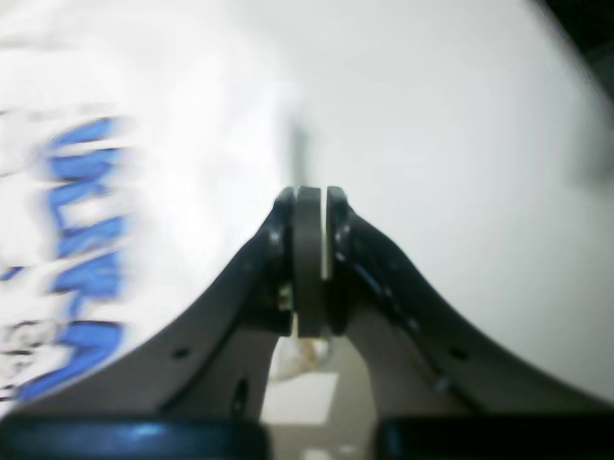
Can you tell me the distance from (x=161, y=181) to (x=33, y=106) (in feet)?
0.408

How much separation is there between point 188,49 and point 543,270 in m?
0.314

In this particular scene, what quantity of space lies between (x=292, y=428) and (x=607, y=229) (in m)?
0.250

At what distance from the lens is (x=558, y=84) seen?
248 millimetres

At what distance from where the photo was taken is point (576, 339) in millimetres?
213

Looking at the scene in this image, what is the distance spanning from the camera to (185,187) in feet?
0.859

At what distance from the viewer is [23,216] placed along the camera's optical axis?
26.7 centimetres

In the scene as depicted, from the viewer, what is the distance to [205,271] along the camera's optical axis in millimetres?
245

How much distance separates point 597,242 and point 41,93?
42.9cm

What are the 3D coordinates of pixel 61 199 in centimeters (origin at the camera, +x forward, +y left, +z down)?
(26.7, 17.4, -2.2)

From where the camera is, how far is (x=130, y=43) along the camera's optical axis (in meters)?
0.297

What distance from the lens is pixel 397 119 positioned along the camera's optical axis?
256 millimetres

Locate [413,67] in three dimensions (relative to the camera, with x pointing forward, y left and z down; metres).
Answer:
(0.264, -0.083, -0.126)

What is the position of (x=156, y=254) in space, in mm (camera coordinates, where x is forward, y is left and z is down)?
(252, 102, 17)

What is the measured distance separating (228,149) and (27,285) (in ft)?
0.536

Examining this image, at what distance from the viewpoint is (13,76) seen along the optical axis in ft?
0.986

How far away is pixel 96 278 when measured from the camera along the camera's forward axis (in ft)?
0.823

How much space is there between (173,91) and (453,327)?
11.19 inches
